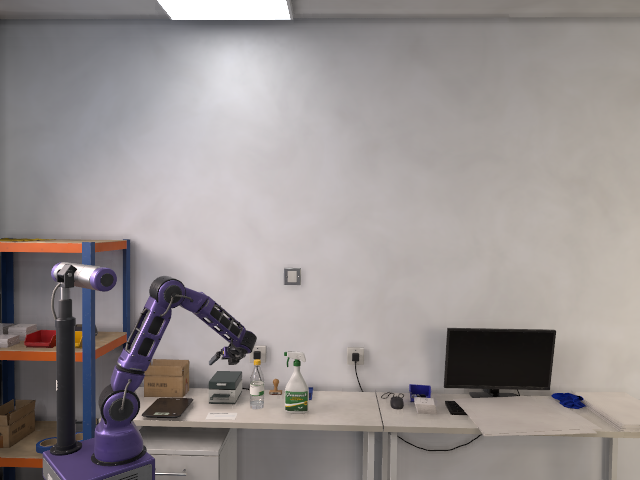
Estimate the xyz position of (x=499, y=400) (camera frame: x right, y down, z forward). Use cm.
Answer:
(83.6, 74.8, 229.9)

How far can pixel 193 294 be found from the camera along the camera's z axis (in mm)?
1583

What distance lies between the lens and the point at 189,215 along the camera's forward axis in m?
2.484

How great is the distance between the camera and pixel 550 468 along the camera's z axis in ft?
8.079

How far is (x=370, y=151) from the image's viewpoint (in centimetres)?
244.3

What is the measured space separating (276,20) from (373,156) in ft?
2.706

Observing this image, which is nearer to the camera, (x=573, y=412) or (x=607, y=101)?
(x=573, y=412)

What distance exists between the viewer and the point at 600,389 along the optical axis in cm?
244.1

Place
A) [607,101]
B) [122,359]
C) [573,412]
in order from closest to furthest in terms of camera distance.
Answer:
[122,359], [573,412], [607,101]

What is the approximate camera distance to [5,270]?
250.3 centimetres

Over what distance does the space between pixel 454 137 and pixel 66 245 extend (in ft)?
6.053

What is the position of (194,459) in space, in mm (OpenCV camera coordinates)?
(-534, 934, 2099)

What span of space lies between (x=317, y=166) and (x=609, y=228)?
146.3 centimetres

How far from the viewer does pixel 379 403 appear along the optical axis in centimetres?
231.1

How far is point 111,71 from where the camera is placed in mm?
2474

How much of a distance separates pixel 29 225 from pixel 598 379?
9.704ft

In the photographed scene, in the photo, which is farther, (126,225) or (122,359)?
(126,225)

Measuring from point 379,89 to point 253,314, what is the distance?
128.3 centimetres

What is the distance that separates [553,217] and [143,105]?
2108 mm

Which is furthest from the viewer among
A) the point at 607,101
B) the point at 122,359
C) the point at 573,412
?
the point at 607,101

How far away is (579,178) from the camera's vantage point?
241.2 centimetres

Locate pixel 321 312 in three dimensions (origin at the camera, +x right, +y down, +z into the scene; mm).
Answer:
(8, 364, 2477)

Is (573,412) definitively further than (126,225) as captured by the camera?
No
